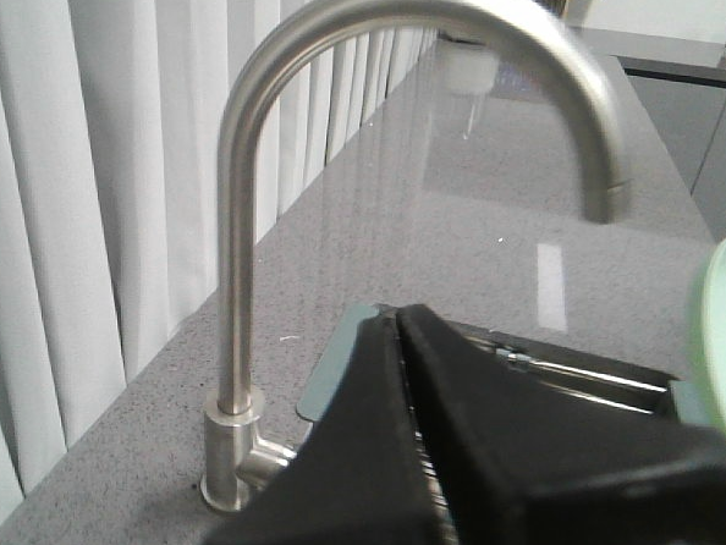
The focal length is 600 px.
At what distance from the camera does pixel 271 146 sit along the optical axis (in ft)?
2.37

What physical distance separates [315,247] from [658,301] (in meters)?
0.43

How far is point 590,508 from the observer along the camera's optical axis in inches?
2.00

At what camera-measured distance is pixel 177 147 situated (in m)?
0.53

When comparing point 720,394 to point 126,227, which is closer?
point 720,394

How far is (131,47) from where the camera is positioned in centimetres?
40.8

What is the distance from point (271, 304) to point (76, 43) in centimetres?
35.3

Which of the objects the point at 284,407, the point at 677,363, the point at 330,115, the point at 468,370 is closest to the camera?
the point at 468,370

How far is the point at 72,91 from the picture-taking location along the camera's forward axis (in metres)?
0.36

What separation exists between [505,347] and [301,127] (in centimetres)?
41.8

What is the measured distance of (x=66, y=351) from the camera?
1.494 feet

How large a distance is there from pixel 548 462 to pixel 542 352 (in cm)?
62.1

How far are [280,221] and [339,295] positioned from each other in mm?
182

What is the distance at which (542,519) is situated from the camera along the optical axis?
0.05m

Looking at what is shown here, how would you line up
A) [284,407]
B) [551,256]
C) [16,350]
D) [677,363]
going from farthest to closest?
[551,256] > [677,363] > [284,407] > [16,350]

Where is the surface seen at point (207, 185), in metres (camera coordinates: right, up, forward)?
(-0.155, 0.087, 0.591)

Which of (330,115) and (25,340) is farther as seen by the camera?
(330,115)

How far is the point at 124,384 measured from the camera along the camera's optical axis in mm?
525

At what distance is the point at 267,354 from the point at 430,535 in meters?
0.57

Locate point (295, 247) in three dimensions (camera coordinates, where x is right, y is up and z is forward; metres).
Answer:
(-0.089, 0.033, 0.789)

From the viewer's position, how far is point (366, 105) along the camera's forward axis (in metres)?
1.20

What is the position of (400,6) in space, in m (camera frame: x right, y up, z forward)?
(0.017, 0.122, 0.273)
